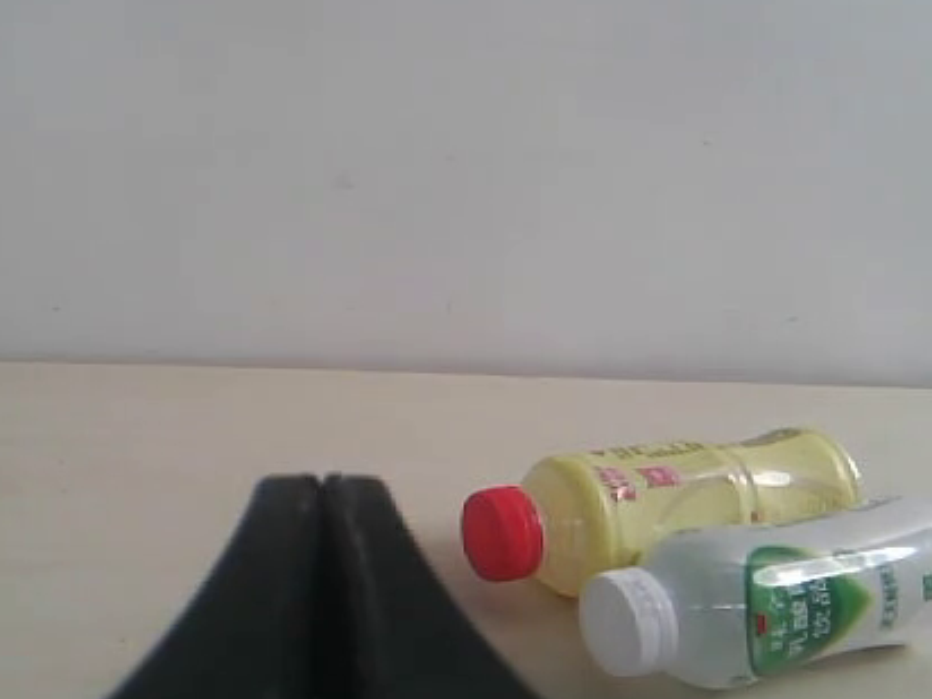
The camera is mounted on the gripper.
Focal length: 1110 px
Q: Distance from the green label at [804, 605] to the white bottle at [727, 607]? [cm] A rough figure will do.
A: Estimated: 4 centimetres.
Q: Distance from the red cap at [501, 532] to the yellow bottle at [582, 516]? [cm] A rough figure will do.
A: Estimated: 4 centimetres.
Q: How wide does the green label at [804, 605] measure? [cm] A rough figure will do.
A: Approximately 4 centimetres.
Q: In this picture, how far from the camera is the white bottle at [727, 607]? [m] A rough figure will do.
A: The white bottle at [727, 607] sits about 0.44 metres away.
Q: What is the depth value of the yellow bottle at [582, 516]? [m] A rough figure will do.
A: Roughly 0.49 metres from the viewpoint.
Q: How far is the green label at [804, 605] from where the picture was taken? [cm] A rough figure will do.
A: About 45 centimetres.
